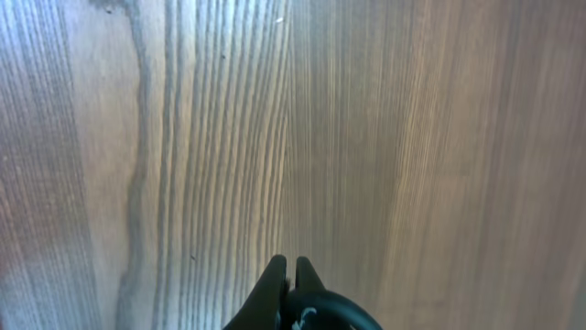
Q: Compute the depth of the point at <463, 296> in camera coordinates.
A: approximately 15.0 inches
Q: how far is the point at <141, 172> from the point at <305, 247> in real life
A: approximately 6.3 inches
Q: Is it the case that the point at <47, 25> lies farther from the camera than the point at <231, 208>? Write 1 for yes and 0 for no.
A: 0
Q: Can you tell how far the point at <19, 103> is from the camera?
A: approximately 7.6 inches
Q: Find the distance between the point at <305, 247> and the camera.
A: approximately 11.3 inches
